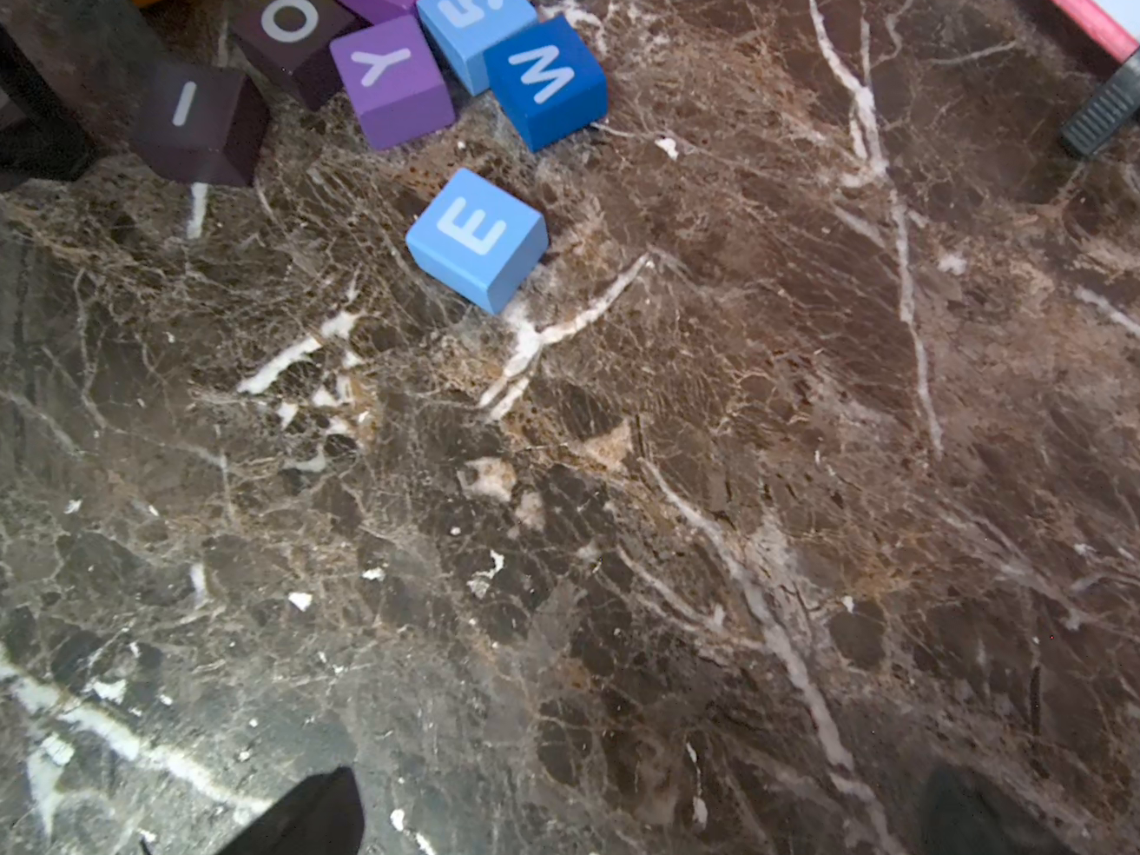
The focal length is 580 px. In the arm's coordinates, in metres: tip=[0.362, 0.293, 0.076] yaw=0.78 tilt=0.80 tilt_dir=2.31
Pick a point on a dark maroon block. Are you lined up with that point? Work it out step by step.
Dark maroon block: pixel (294, 21)
Spot straight below the gripper: (624, 762)
Offset right in the image ≈ -0.111 m
Offset up in the image ≈ 0.209 m
Image right, in the arm's axes = (cos(yaw), sin(yaw)) = (cos(0.78), sin(0.78)) = (0.711, 0.703)
Image up, in the arm's axes = (-sin(yaw), cos(yaw)) = (-0.703, 0.711)
Move = offset right × image right + offset up × image up = -0.111 × (0.711, 0.703) + 0.209 × (-0.703, 0.711) = (-0.226, 0.071) m
Target = tip + move = (0.362, 0.293) + (-0.226, 0.071) = (0.136, 0.364) m
Distance to move = √((-0.226)² + 0.071²) = 0.237 m
Lined up (within 0.02 m)? 0.237 ≥ 0.02, so no
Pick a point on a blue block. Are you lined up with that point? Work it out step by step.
Blue block: pixel (474, 10)
Spot straight below the gripper: (624, 762)
Offset right in the image ≈ -0.053 m
Offset up in the image ≈ 0.215 m
Image right, in the arm's axes = (cos(yaw), sin(yaw)) = (cos(0.78), sin(0.78)) = (0.711, 0.703)
Image up, in the arm's axes = (-sin(yaw), cos(yaw)) = (-0.703, 0.711)
Move = offset right × image right + offset up × image up = -0.053 × (0.711, 0.703) + 0.215 × (-0.703, 0.711) = (-0.189, 0.116) m
Target = tip + move = (0.362, 0.293) + (-0.189, 0.116) = (0.173, 0.409) m
Distance to move = √((-0.189)² + 0.116²) = 0.222 m
Lined up (within 0.02 m)? 0.222 ≥ 0.02, so no
